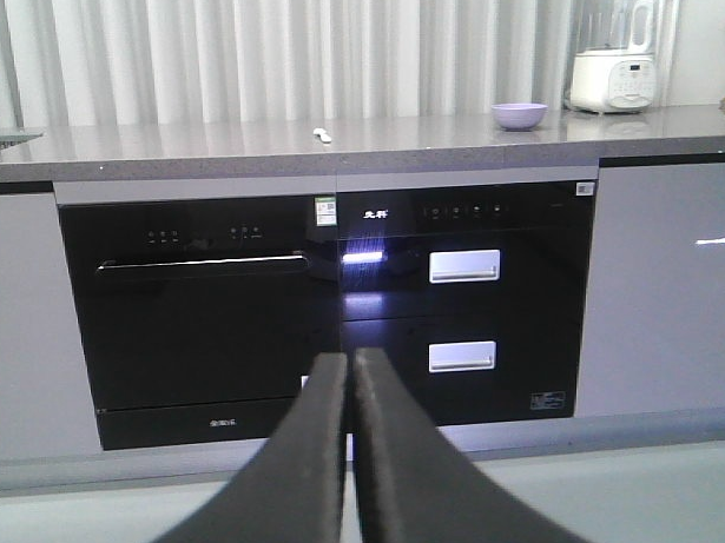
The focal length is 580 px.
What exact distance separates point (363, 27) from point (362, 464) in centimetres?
178.0

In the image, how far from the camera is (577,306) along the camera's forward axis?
1422 mm

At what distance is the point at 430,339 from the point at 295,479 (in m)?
1.333

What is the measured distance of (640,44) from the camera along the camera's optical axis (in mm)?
1666

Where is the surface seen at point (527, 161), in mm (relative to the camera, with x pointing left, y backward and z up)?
(-357, -1265, 238)

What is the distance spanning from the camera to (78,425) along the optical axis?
137.8 centimetres

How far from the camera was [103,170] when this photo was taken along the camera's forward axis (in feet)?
3.849

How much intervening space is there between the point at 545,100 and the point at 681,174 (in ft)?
2.221

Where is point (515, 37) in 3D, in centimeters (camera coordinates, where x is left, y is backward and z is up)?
(-47.3, -179.3, 72.6)

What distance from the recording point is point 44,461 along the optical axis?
1.414m

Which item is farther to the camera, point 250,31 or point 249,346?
point 250,31

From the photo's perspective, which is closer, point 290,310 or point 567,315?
point 290,310

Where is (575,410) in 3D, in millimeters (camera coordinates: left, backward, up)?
(-545, -1540, -354)

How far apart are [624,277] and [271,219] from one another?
83.5 centimetres

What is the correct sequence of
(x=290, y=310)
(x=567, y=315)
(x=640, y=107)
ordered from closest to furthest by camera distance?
(x=290, y=310), (x=567, y=315), (x=640, y=107)

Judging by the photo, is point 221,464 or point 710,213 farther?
point 221,464

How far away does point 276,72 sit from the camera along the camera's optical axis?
5.780ft

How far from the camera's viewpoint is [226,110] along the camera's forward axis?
180.9 centimetres

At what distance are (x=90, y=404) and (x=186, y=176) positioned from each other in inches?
23.33

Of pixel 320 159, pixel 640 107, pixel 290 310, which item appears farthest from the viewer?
pixel 640 107

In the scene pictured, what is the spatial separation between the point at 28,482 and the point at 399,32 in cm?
157.3

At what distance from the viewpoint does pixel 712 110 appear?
1.714 metres

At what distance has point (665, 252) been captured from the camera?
4.558 ft
